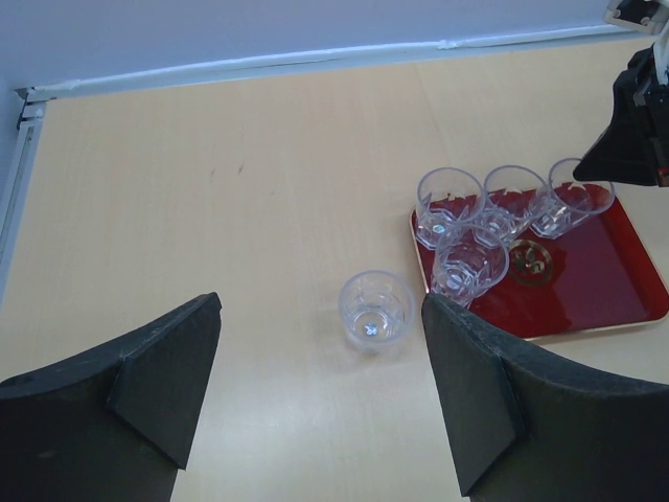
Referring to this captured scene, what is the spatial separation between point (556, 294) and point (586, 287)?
0.035m

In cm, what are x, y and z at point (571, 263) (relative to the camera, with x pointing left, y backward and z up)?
(-24.9, -43.2, -0.6)

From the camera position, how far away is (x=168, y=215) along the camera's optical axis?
1.506 feet

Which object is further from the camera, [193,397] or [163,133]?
[163,133]

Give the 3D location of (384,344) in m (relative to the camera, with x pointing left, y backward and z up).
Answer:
(-0.045, -0.393, -0.084)

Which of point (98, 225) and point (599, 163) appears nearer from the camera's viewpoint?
point (599, 163)

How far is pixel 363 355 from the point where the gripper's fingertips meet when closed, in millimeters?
253

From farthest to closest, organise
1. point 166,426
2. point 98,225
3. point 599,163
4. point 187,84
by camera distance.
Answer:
point 187,84 > point 98,225 > point 599,163 > point 166,426

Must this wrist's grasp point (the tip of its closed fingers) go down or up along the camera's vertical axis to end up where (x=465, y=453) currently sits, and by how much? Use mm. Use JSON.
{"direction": "down", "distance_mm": 36}

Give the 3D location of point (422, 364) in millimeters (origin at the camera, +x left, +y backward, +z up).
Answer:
(-81, -385, -101)

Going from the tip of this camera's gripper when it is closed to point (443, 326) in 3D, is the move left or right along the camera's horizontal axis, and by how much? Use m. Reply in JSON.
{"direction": "right", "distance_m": 0.039}

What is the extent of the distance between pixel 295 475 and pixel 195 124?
42.2cm

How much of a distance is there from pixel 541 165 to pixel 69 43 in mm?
619

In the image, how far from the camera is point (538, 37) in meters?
0.610

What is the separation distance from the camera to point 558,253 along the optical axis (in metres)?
0.436

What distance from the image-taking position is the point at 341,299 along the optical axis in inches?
16.26

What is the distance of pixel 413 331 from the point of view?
400 millimetres

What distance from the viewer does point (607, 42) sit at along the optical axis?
597 millimetres

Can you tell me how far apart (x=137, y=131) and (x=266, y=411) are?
387mm

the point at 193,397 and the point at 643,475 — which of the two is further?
the point at 193,397

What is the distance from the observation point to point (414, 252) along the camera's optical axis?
0.438 m

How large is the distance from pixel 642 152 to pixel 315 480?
0.389 metres

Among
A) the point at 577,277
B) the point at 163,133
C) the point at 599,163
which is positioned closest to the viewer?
the point at 599,163

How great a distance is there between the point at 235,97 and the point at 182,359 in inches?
19.70

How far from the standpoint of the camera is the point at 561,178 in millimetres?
475

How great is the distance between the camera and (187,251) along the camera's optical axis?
17.27 inches

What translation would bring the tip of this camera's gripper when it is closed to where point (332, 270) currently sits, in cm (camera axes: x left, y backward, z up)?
(-0.1, -28.0, 0.2)
